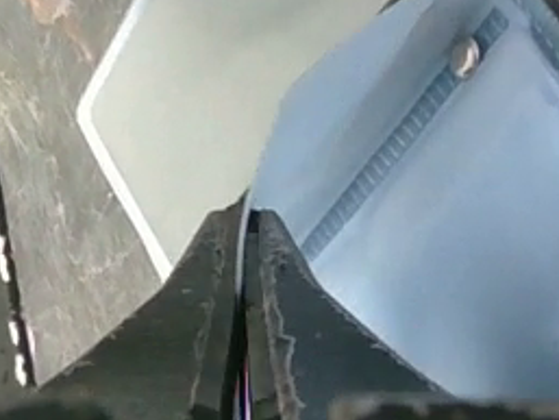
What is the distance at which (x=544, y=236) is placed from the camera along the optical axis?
0.464ft

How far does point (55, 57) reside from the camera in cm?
27.0

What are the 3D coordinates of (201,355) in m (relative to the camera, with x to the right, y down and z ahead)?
(-0.007, 0.013, 0.089)

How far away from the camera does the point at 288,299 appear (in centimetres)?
10.5

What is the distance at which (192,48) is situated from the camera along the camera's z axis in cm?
21.3

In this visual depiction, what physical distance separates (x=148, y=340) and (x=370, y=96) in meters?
0.08

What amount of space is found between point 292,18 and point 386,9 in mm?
35

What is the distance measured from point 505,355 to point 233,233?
4.8 centimetres

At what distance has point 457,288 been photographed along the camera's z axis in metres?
0.15

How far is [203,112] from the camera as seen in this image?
21.1 centimetres

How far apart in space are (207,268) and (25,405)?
0.267 ft

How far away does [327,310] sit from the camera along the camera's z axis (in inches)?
4.00

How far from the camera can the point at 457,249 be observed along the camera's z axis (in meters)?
0.15

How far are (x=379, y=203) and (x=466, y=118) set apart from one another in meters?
0.02

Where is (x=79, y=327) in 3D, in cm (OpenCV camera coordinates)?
(-5.5, 3.2, 26.2)

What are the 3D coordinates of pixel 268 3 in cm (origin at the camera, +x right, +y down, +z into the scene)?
(-0.2, -4.3, 19.2)

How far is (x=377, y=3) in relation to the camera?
166 millimetres
